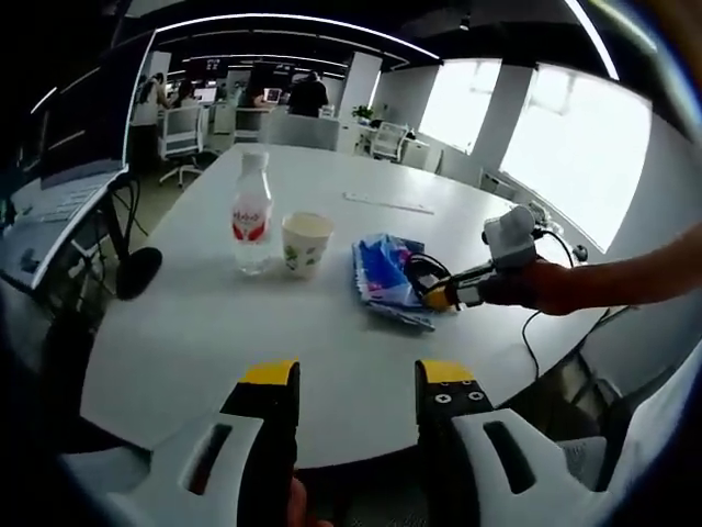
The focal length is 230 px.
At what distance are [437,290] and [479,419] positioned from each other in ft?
0.90

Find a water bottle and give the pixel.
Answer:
(252, 215)

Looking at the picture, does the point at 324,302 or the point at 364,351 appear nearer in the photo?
the point at 364,351

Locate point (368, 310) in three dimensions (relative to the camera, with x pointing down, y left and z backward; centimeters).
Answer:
(6.8, -1.4, -32.1)

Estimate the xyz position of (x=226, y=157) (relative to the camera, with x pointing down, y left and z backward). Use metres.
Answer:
(-0.393, 0.496, -0.709)

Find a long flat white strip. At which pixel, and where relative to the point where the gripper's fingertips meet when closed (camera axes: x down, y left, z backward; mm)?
(391, 204), offset (-217, -99, -534)

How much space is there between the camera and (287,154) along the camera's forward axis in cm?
86.0

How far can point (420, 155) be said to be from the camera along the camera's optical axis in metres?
3.32

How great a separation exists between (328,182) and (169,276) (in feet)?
1.73

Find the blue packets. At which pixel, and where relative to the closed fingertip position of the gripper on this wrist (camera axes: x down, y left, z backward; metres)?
[383, 273], offset (-0.033, -0.039, -0.213)

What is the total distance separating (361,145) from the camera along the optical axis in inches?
135.13

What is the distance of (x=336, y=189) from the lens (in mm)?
646

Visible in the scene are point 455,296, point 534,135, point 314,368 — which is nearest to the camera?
point 314,368

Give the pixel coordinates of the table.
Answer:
[197, 329]

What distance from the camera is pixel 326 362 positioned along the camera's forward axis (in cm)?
24.2

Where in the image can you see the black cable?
[422,266]

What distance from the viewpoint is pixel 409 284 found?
311 mm

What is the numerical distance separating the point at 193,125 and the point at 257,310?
262.8 cm

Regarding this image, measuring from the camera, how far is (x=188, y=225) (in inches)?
14.12

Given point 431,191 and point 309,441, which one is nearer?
point 309,441

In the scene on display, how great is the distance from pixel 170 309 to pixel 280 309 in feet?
0.51

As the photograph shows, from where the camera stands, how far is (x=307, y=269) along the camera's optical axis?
32.7 centimetres

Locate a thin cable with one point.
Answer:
[523, 328]
